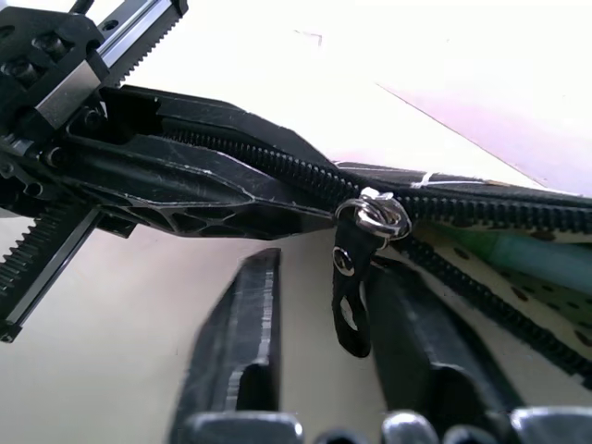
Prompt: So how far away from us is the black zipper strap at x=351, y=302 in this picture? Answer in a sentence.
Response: The distance between the lens and the black zipper strap at x=351, y=302 is 8.8 cm.

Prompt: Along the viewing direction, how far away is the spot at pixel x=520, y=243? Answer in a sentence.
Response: The photo places the spot at pixel x=520, y=243 at a depth of 8.1 cm.

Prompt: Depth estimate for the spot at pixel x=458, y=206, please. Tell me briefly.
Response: The spot at pixel x=458, y=206 sits 6.8 cm from the camera.

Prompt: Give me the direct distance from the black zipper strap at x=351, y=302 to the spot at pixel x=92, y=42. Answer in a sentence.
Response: The vector from the black zipper strap at x=351, y=302 to the spot at pixel x=92, y=42 has a length of 9.7 cm.

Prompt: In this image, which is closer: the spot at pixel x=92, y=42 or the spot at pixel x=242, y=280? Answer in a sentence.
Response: Between the spot at pixel x=92, y=42 and the spot at pixel x=242, y=280, the one more in the foreground is the spot at pixel x=242, y=280.

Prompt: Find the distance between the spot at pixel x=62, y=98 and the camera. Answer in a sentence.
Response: The camera is separated from the spot at pixel x=62, y=98 by 9.3 cm.

